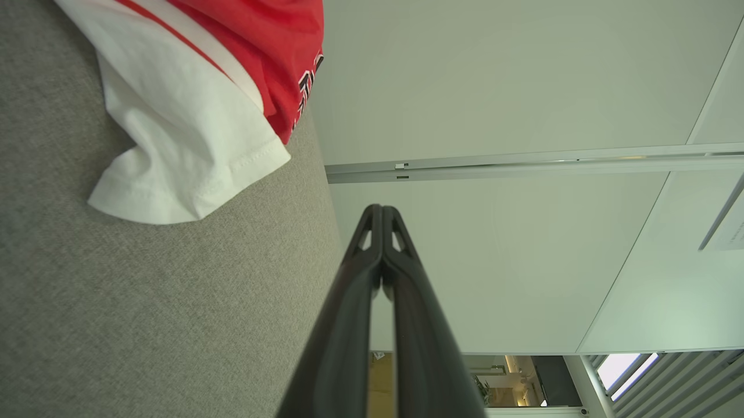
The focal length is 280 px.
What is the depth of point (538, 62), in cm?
55.4
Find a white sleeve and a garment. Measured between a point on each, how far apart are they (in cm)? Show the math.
White sleeve: at (210, 147), depth ≈ 12.7 cm
Garment: at (207, 116), depth ≈ 12.5 cm
Gap in the image plane ≈ 1.3 cm
Depth gap = 12.7 − 12.5 = 0.2 cm
Total distance = √(gap in the image plane² + depth gap²) = √(1.3² + 0.2²) = 1.3 cm
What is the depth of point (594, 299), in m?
1.039
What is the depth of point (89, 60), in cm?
11.1
